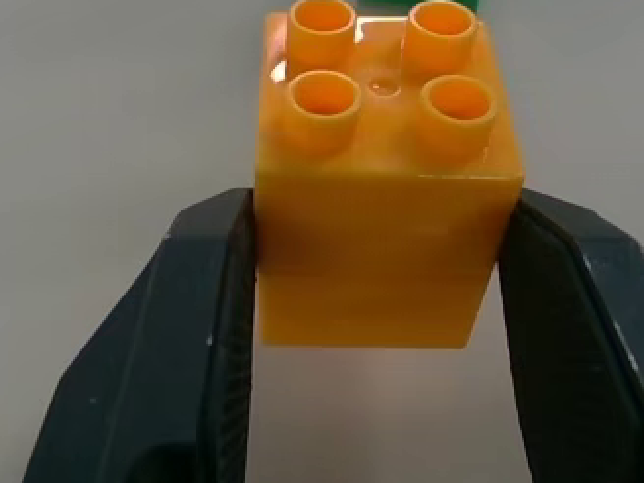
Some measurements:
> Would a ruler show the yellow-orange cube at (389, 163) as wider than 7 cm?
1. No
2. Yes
1
